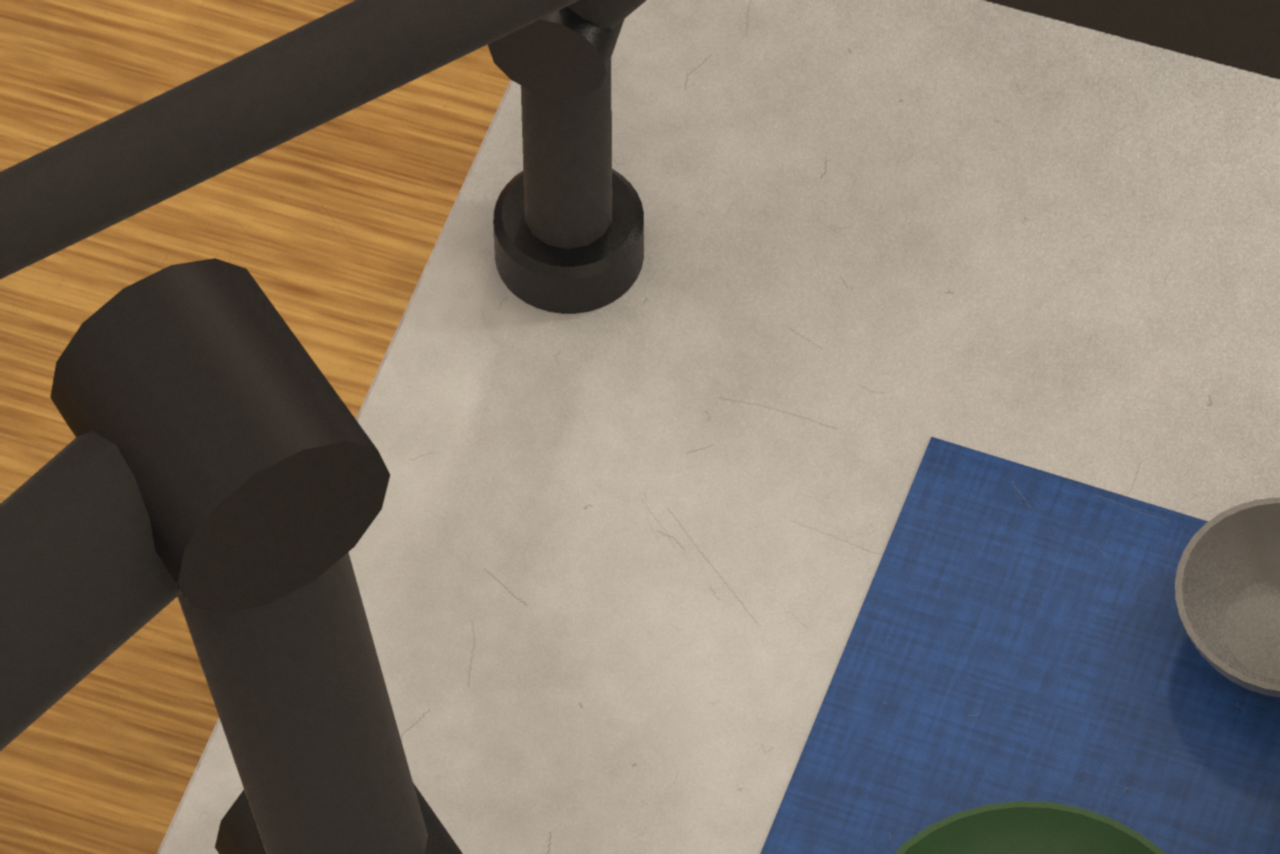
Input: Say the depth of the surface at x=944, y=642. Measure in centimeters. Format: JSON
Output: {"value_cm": 216}
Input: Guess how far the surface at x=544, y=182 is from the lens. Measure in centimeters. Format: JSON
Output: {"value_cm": 220}
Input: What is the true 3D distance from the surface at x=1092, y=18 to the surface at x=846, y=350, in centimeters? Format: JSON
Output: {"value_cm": 36}
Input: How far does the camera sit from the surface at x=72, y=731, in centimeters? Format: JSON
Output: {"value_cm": 293}
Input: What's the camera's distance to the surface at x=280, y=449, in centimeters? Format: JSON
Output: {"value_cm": 160}
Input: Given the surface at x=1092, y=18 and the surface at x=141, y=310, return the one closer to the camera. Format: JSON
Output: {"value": "surface at x=141, y=310"}
